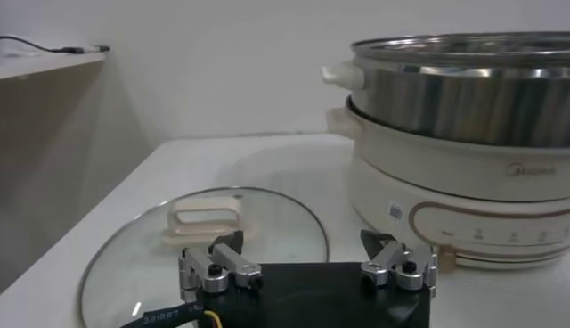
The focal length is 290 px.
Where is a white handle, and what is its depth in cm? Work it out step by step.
Location: (341, 74)
Edges: (321, 76), (364, 76)
Apparent size = 364 - 321 = 43 px
Physical size: about 4.8 cm
Distance from the camera = focal length * physical size / apparent size = 290 * 4.8 / 43 = 32.4 cm
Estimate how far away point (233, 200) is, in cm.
33.6
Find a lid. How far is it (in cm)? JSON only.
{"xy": [129, 286], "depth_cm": 31.6}
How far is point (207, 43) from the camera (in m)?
0.621
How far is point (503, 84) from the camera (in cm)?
22.4
